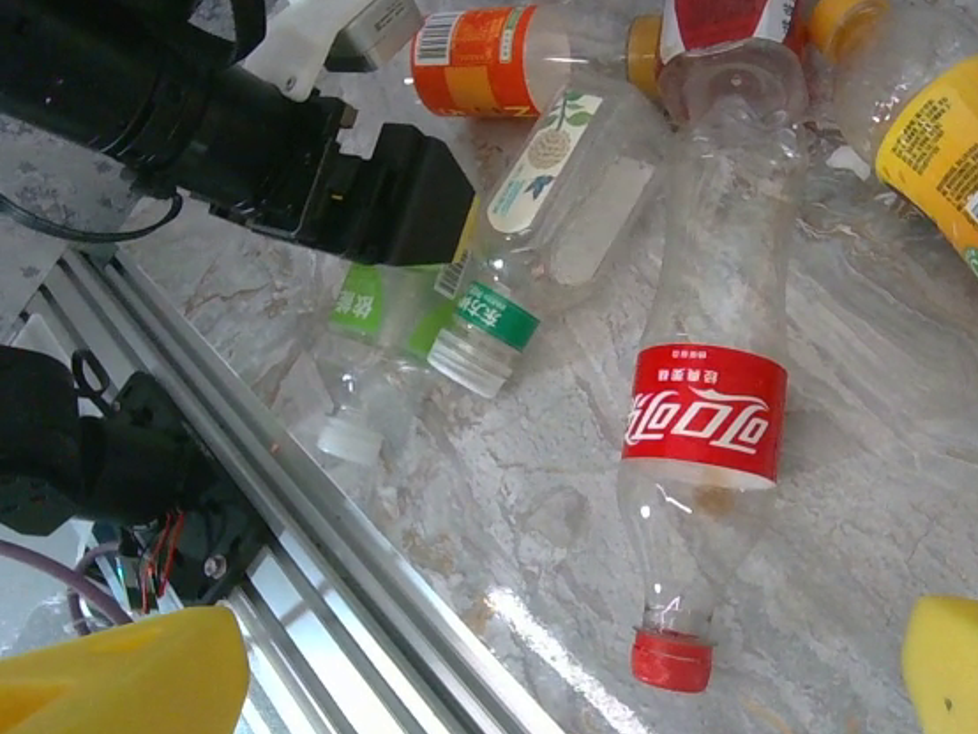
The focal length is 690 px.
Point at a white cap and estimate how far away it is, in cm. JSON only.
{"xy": [452, 357], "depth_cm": 33.7}
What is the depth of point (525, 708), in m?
0.31
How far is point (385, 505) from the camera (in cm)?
38.2
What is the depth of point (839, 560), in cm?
27.4
